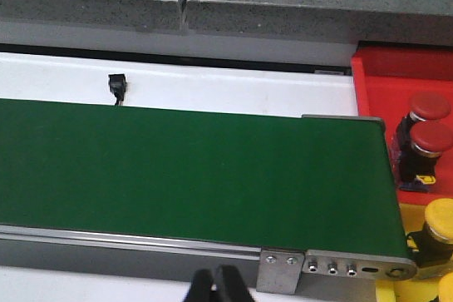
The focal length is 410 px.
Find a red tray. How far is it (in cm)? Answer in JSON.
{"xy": [388, 73], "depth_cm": 53.4}
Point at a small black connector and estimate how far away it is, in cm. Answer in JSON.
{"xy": [117, 81], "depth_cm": 52.2}
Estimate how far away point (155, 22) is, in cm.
51.2
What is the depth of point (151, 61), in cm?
57.5
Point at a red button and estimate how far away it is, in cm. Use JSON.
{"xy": [429, 106], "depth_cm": 38.8}
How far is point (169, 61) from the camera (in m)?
0.57
